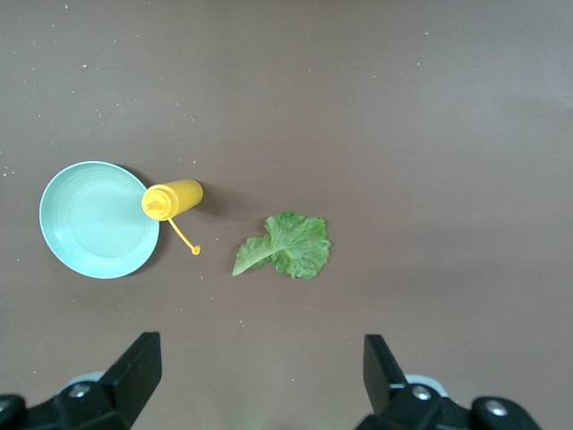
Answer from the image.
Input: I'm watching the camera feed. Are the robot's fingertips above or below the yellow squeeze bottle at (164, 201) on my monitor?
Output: Below.
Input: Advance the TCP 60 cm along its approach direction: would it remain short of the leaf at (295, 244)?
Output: Nope.
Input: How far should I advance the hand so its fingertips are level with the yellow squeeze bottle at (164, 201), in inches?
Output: 11.1 in.
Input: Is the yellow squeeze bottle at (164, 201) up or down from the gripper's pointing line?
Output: Up.
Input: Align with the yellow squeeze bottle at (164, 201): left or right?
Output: Left.
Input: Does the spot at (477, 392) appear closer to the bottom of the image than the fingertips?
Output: Yep.
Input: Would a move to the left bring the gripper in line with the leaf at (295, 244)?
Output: Nope.
